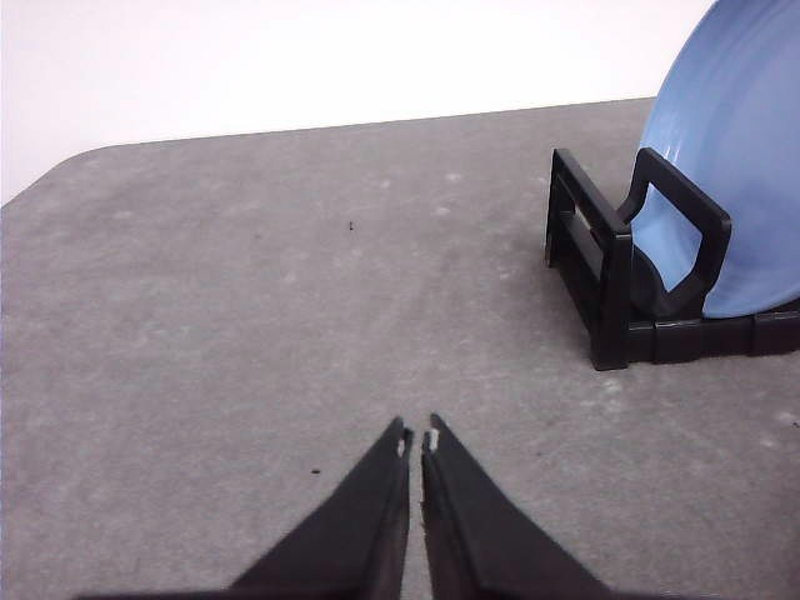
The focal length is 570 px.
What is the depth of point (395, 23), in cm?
64.4
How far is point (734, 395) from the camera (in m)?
0.279
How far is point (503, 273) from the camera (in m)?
0.390
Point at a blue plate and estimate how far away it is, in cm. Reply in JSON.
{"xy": [723, 121], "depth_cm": 35.0}
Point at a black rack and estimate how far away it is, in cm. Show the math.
Location: (634, 319)
Opposite edges: (661, 157), (680, 362)
Span in the image = sqrt((680 - 661)^2 + (362 - 157)^2) = 206 px
True span ≈ 11.8 cm
Depth = focal length * true span / span in the image = 570 * 11.8 / 206 = 32.7 cm
